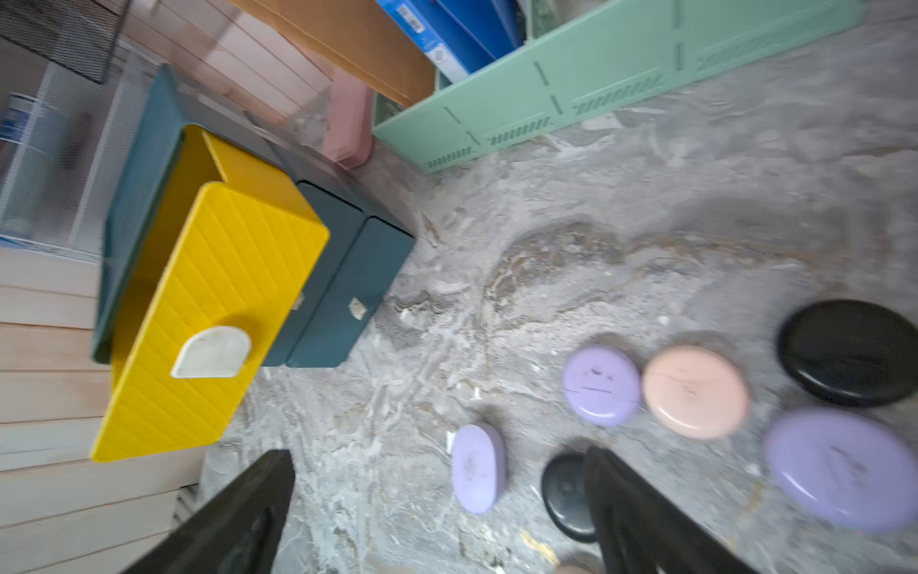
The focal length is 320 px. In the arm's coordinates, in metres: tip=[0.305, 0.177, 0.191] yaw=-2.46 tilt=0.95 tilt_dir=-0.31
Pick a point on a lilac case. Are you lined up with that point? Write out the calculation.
Lilac case: at (480, 468)
Going straight down, the gripper lands at: (585, 421)
Offset right in the image ≈ -0.077 m
Offset up in the image ≈ -0.035 m
Image right, in the arm's axes = (cos(yaw), sin(yaw)) = (cos(-2.46), sin(-2.46)) = (-0.777, -0.630)
Image up, in the arm's axes = (-sin(yaw), cos(yaw)) = (0.630, -0.777)
Move = offset right · image right + offset up · image up = -0.077 · (-0.777, -0.630) + (-0.035) · (0.630, -0.777) = (0.038, 0.076) m
New position = tip + move = (0.305, 0.177) + (0.038, 0.076) = (0.343, 0.253) m
Length of the move = √(0.038² + 0.076²) = 0.085 m
Lined up (within 0.02 m)? 0.085 ≥ 0.02, so no
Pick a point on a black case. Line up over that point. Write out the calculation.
Black case: at (566, 497)
Going straight down, the gripper lands at: (585, 421)
Offset right in the image ≈ -0.017 m
Offset up in the image ≈ -0.044 m
Image right, in the arm's axes = (cos(yaw), sin(yaw)) = (cos(-2.46), sin(-2.46)) = (-0.777, -0.630)
Image up, in the arm's axes = (-sin(yaw), cos(yaw)) = (0.630, -0.777)
Move = offset right · image right + offset up · image up = -0.017 · (-0.777, -0.630) + (-0.044) · (0.630, -0.777) = (-0.015, 0.045) m
New position = tip + move = (0.305, 0.177) + (-0.015, 0.045) = (0.290, 0.222) m
Length of the move = √((-0.015)² + 0.045²) = 0.047 m
Lined up to begin with (within 0.02 m)? 0.047 ≥ 0.02, so no
